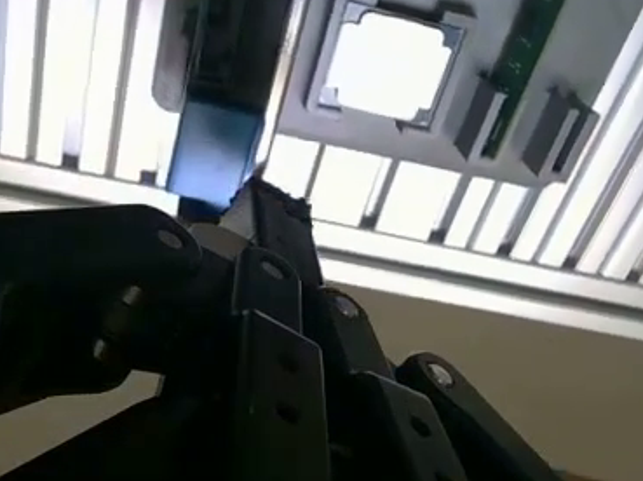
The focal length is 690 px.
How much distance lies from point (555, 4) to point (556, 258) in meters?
0.152

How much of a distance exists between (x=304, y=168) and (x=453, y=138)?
0.074 meters

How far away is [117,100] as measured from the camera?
324 millimetres

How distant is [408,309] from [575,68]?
0.184 metres

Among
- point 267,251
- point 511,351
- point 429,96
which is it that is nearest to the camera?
point 267,251

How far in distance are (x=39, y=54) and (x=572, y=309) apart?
0.321m

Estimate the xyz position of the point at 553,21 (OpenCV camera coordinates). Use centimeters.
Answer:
(9.3, -8.9, 29.3)

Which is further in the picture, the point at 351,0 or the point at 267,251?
the point at 351,0

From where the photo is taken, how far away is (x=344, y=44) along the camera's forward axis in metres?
0.302

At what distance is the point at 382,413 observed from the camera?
0.316ft

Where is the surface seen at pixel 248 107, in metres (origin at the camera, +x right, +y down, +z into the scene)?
(-0.018, -0.033, 0.169)

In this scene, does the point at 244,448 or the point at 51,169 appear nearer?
the point at 244,448

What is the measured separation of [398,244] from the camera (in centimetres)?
38.1

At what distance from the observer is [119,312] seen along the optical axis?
102mm

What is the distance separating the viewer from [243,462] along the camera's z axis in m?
0.073

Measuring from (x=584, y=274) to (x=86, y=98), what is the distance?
11.24 inches

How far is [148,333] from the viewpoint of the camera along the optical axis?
0.345ft

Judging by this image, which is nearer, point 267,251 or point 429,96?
point 267,251

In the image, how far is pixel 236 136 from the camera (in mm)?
171

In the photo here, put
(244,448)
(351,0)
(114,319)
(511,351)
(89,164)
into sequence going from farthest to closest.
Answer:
(511,351) → (89,164) → (351,0) → (114,319) → (244,448)

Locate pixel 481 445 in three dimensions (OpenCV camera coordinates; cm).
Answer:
(2.4, 3.2, 10.9)

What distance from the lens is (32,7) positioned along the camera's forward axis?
29.6cm

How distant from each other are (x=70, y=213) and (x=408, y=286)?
0.309 metres
